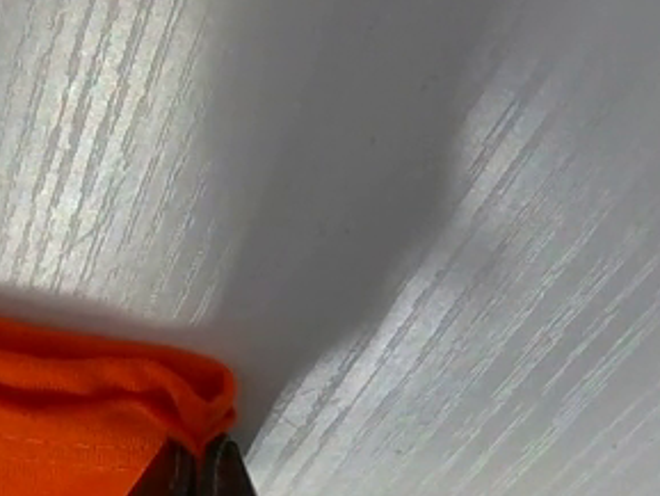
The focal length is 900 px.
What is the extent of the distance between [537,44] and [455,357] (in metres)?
0.05

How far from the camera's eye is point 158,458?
0.419ft

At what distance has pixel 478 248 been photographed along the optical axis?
124mm

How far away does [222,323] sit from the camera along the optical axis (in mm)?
132

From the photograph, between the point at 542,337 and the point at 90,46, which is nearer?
the point at 90,46

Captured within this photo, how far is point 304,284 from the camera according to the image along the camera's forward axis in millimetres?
128

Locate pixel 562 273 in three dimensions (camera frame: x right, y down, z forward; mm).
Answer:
(31, 4, 125)

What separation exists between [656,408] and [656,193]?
0.04 metres

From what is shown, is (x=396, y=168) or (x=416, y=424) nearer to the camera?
(x=396, y=168)

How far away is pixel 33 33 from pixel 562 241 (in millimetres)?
72

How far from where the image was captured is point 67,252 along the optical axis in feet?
0.41

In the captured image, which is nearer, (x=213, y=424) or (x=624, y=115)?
(x=624, y=115)

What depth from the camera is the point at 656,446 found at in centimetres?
14.2

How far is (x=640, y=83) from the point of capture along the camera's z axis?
0.364ft

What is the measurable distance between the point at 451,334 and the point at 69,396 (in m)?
0.06

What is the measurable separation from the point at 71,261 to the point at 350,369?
4.4 cm

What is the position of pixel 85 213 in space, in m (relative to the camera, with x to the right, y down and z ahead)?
(-0.034, -0.005, 0.122)

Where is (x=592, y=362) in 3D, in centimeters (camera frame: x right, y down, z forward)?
(3.8, 1.7, 13.3)

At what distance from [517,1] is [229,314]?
0.06 meters

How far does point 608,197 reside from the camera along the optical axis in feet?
0.39

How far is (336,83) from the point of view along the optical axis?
11.2 cm
